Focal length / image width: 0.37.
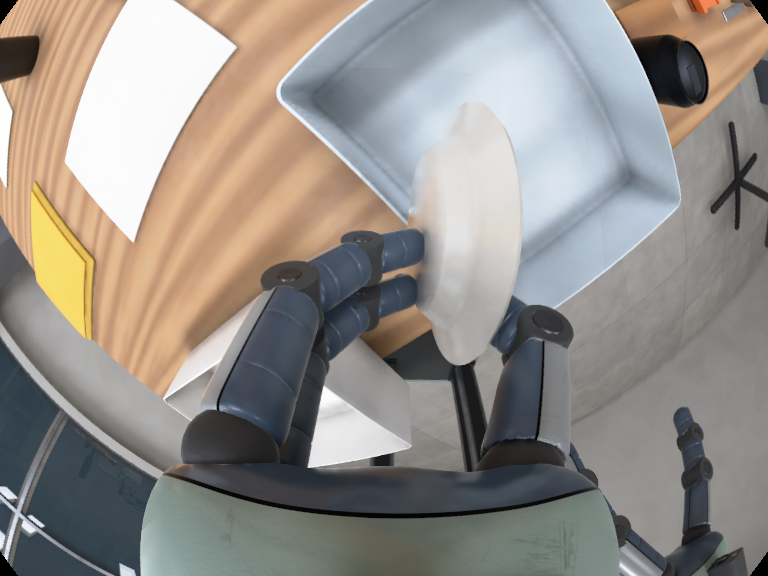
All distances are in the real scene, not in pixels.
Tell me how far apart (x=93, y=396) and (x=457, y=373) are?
2623 mm

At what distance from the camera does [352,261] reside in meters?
0.090

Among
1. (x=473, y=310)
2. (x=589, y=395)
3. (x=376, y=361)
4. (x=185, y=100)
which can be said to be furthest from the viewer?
(x=589, y=395)

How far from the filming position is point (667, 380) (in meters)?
1.557

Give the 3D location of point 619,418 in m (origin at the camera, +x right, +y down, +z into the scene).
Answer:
(2.204, 1.221, 1.767)

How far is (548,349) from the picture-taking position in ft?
0.224

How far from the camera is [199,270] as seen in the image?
1.038 feet

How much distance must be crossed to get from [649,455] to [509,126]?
114.05 inches

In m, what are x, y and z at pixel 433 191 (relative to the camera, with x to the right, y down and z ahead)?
(0.018, -0.035, 0.096)

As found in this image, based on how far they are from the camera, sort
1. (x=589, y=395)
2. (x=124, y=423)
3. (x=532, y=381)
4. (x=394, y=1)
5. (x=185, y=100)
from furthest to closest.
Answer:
(x=589, y=395) → (x=124, y=423) → (x=185, y=100) → (x=394, y=1) → (x=532, y=381)

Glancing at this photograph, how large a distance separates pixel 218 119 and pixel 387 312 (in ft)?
0.873

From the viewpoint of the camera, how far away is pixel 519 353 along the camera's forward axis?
0.072 m

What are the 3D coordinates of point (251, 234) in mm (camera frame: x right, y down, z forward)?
(-149, -60, 289)

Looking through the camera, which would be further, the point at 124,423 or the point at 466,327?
the point at 124,423

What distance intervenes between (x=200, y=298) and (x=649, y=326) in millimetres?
2508

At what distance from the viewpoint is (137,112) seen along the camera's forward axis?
18.9 cm

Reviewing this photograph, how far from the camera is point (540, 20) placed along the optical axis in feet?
0.483

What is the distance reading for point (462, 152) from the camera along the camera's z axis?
8.8cm

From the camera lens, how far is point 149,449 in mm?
1398

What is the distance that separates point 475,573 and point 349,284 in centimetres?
8.1

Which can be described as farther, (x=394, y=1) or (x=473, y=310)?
(x=394, y=1)

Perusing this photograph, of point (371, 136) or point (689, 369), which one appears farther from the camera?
point (689, 369)

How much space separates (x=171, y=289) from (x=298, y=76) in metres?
0.354
